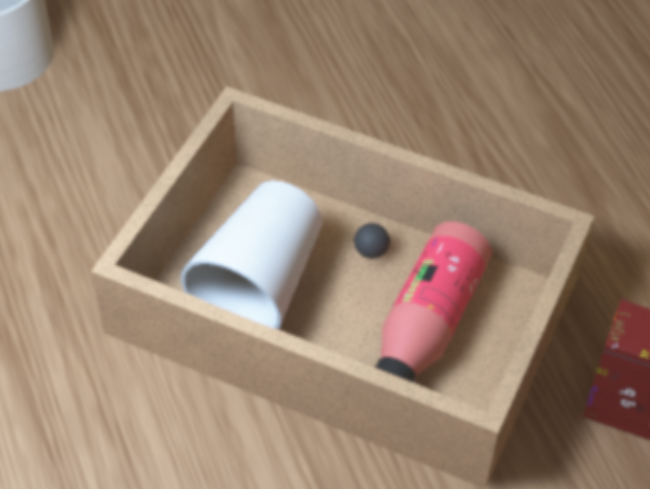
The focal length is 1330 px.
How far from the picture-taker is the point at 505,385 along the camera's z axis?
0.87m

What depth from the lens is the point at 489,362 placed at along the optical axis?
0.96m

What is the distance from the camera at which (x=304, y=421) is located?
0.94 meters

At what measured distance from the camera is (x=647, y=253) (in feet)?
3.39

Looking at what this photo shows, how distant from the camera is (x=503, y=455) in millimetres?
920

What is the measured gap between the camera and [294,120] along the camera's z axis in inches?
39.92

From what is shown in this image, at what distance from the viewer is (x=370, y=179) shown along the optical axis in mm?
1022

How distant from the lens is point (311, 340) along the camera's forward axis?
97.5 cm
